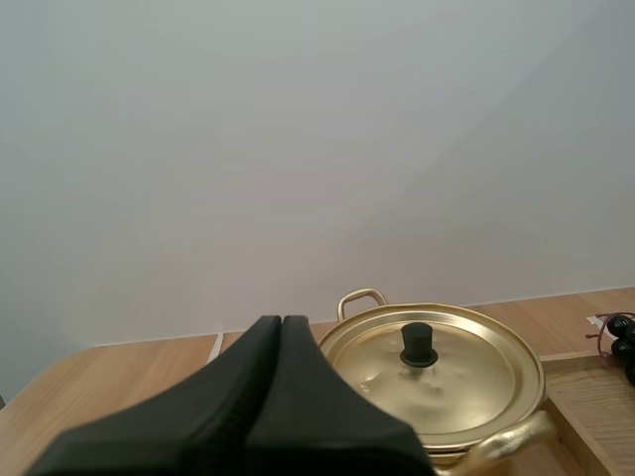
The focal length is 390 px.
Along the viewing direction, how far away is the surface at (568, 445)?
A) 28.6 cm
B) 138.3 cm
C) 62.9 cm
A
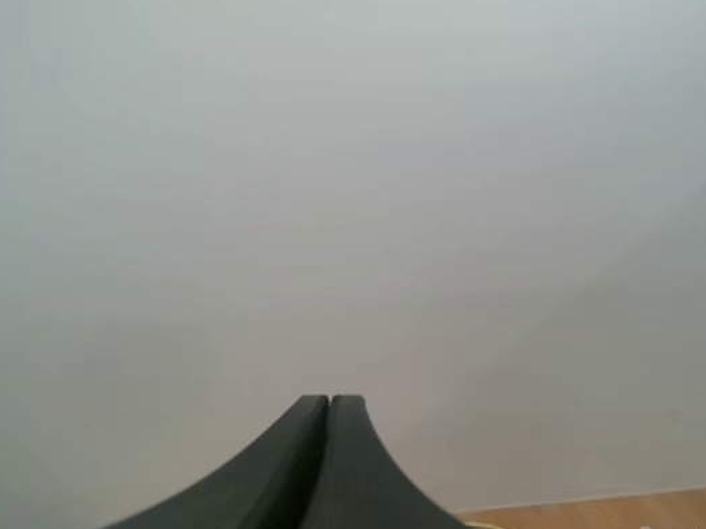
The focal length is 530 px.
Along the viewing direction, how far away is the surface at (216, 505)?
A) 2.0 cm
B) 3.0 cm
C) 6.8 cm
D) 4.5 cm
C
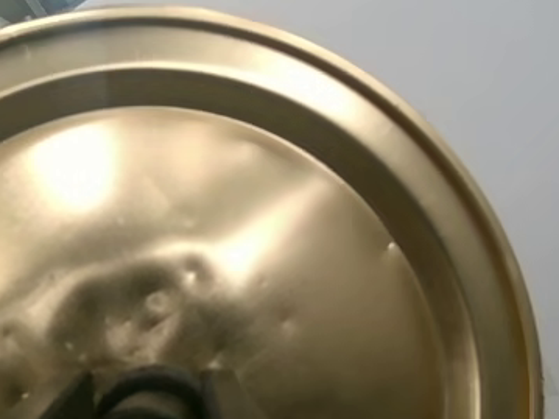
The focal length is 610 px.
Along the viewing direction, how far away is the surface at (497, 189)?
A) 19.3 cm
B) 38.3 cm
B
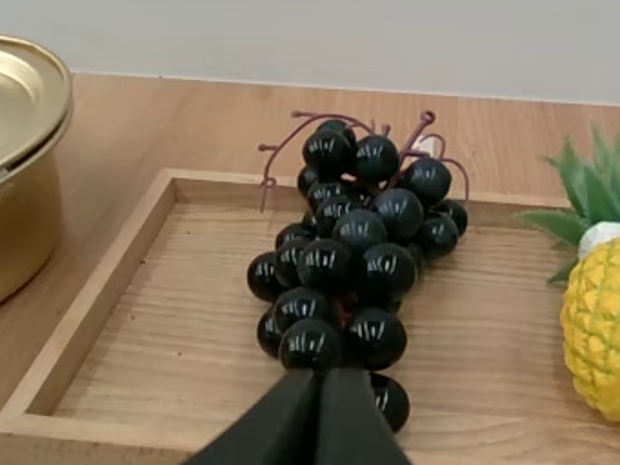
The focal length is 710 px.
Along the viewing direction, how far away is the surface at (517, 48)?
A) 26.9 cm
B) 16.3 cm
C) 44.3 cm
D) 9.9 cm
C
